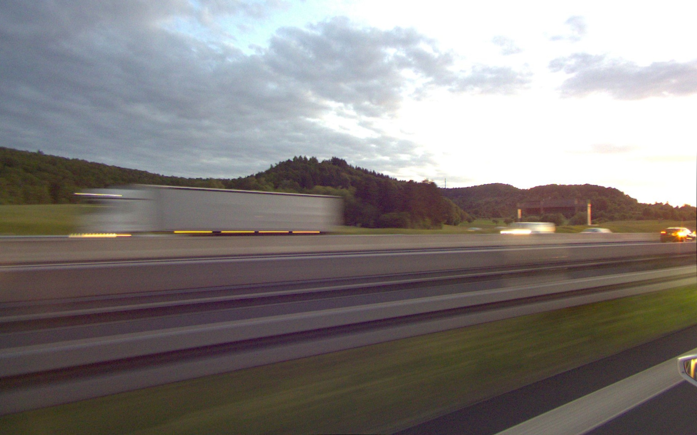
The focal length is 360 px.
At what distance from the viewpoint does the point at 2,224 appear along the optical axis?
4594 centimetres

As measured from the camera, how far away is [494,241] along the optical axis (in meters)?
27.3

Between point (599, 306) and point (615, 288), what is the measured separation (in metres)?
0.44

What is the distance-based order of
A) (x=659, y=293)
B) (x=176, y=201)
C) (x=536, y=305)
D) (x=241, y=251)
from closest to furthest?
(x=536, y=305) < (x=659, y=293) < (x=241, y=251) < (x=176, y=201)

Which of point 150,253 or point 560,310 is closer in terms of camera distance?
point 560,310

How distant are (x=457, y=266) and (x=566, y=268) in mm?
6870

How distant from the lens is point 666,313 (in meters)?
6.11

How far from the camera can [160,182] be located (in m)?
23.5

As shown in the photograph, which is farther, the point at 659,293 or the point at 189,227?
the point at 189,227

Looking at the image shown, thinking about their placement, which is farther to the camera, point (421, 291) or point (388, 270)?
point (421, 291)

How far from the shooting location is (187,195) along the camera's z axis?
2425cm

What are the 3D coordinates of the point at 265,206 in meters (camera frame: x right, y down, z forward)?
(-6.47, -0.96, 26.91)

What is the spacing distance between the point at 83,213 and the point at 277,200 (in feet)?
186

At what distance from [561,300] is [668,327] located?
230 centimetres

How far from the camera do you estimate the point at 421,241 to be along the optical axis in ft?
77.6

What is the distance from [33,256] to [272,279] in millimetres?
15930

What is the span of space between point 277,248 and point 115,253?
276 inches

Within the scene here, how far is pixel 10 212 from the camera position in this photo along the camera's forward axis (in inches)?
2252

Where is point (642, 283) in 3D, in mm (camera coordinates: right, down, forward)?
(4570, 956, 5604)

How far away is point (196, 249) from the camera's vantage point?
1671cm

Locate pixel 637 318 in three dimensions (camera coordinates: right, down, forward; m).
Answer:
(4.42, 1.46, 5.52)

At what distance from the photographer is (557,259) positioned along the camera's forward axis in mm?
4323

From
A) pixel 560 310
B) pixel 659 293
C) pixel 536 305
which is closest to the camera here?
pixel 536 305
